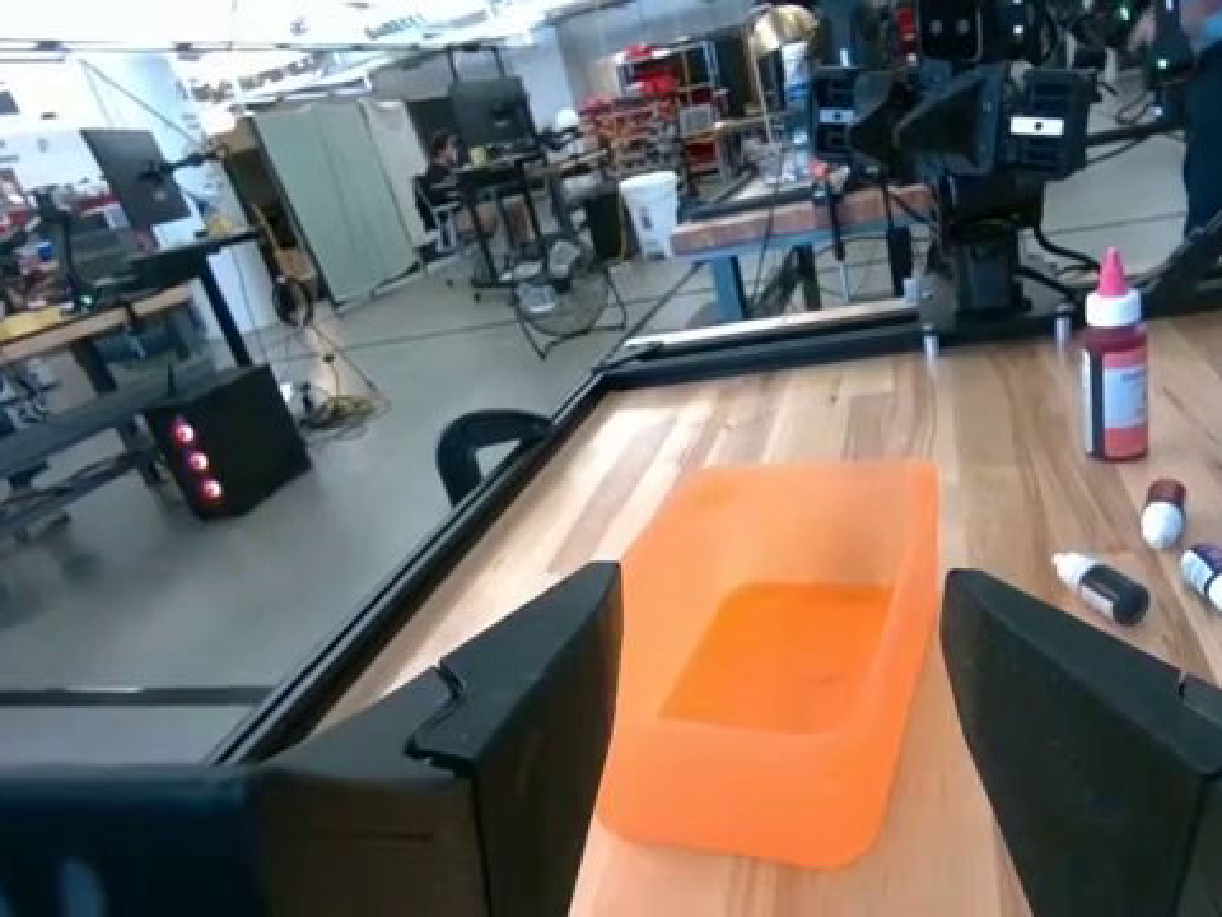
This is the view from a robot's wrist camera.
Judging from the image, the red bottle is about 118 mm long.
